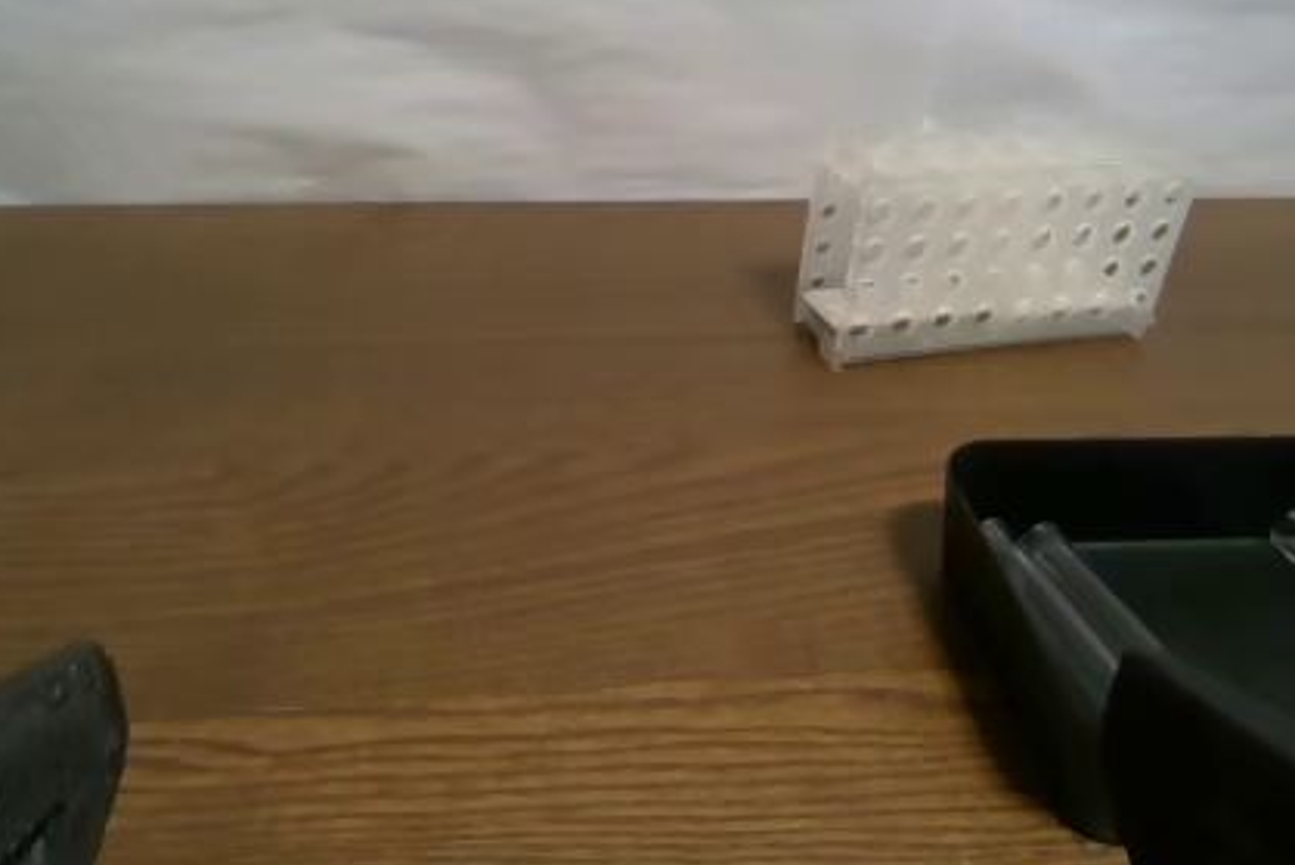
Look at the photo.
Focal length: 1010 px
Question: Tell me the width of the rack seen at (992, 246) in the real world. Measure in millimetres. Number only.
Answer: 100

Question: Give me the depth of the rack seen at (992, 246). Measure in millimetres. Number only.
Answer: 459

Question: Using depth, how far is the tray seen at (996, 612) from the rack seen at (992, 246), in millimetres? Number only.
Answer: 204

